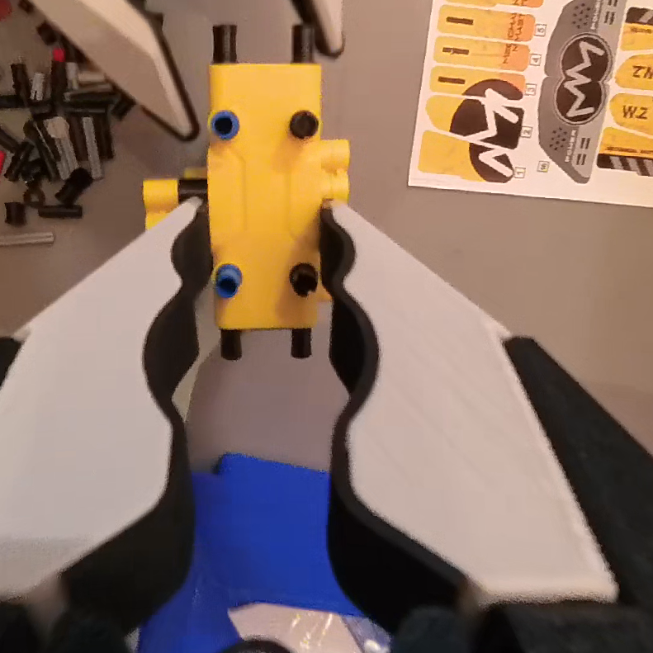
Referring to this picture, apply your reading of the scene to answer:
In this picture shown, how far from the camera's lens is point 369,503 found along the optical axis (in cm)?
7.4

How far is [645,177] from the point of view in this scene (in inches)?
11.12

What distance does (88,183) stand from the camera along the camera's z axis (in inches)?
9.73

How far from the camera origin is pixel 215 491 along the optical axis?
254 mm

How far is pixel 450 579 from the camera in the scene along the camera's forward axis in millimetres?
69

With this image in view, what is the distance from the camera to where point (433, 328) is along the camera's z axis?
0.099 meters

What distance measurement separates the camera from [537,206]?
280mm
